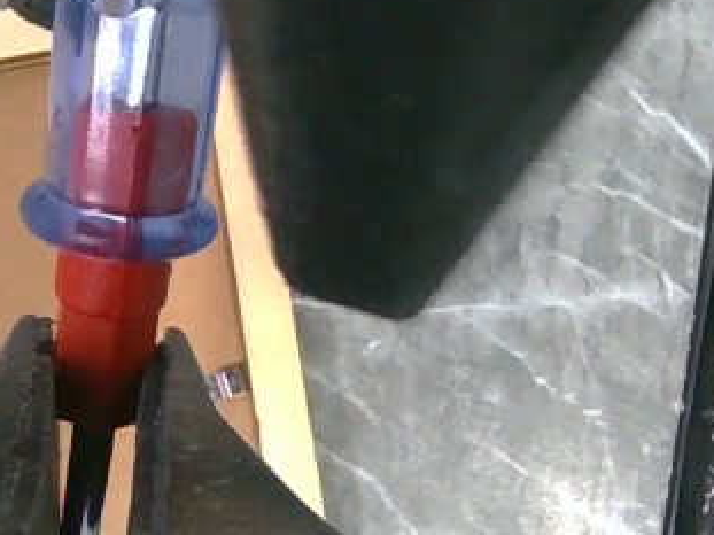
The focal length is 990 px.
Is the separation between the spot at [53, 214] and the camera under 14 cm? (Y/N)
Y.
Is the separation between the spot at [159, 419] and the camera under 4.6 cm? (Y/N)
N.
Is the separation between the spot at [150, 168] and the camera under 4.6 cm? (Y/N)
N.
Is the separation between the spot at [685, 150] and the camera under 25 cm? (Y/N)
N.
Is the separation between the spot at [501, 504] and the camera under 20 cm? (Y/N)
N.
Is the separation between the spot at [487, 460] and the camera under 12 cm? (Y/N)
N.
